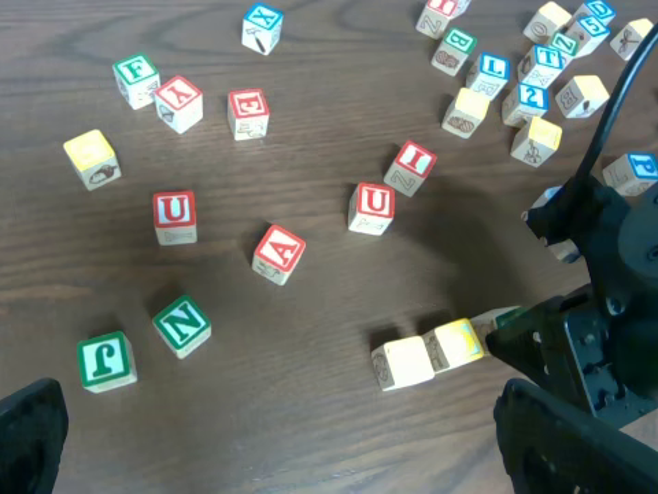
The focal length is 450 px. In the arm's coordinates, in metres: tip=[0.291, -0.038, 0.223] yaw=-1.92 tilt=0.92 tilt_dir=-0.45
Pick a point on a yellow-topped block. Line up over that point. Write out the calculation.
Yellow-topped block: pixel (87, 148)
Where the gripper would land: (229, 446)
Error right in the picture ≈ -0.125 m
Error up in the picture ≈ 0.208 m
Picture right, in the arm's axes = (cos(yaw), sin(yaw)) = (cos(-1.92), sin(-1.92)) = (-0.342, -0.940)
Picture up, in the arm's axes = (-sin(yaw), cos(yaw)) = (0.940, -0.342)
Move = error right × picture right + error up × picture up = -0.125 × (-0.342, -0.940) + 0.208 × (0.940, -0.342) = (0.238, 0.046) m
Goal = tip + move = (0.291, -0.038) + (0.238, 0.046) = (0.529, 0.008) m
Distance to move = √(0.238² + 0.046²) = 0.242 m
Lined up before the move (within 0.02 m)? 0.242 ≥ 0.02, so no
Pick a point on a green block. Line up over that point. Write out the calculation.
Green block: pixel (181, 321)
Where the gripper would land: (229, 446)
Error right in the picture ≈ -0.038 m
Error up in the picture ≈ 0.076 m
Picture right, in the arm's axes = (cos(yaw), sin(yaw)) = (cos(-1.92), sin(-1.92)) = (-0.342, -0.940)
Picture up, in the arm's axes = (-sin(yaw), cos(yaw)) = (0.940, -0.342)
Move = error right × picture right + error up × picture up = -0.038 × (-0.342, -0.940) + 0.076 × (0.940, -0.342) = (0.084, 0.010) m
Goal = tip + move = (0.291, -0.038) + (0.084, 0.010) = (0.375, -0.028) m
Distance to move = √(0.084² + 0.010²) = 0.085 m
Lined up before the move (within 0.02 m)? 0.085 ≥ 0.02, so no
